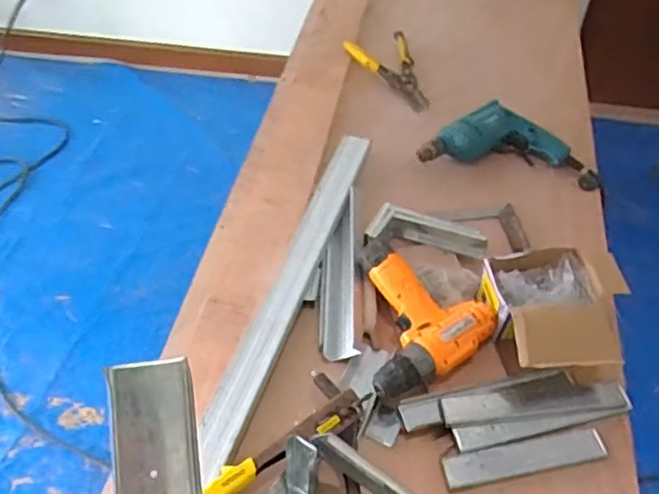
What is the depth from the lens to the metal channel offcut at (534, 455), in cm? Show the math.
Opposite edges: (445, 474), (603, 441)
Actual size parallel to the image plane ≈ 19.1 cm
Size in pixels = sqrt((603 - 445)^2 + (474 - 441)^2) = 161 px
Focal length ≈ 640 px
Distance = focal length * actual size / size in pixels = 640 * 19.1 / 161 = 75.9 cm
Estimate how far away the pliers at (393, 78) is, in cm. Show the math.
Opposite edges: (346, 40), (428, 108)
Actual size parallel to the image plane ≈ 21.2 cm
Size in pixels = sqrt((428 - 346)^2 + (108 - 40)^2) = 107 px
Distance = focal length * actual size / size in pixels = 640 * 21.2 / 107 = 126.8 cm
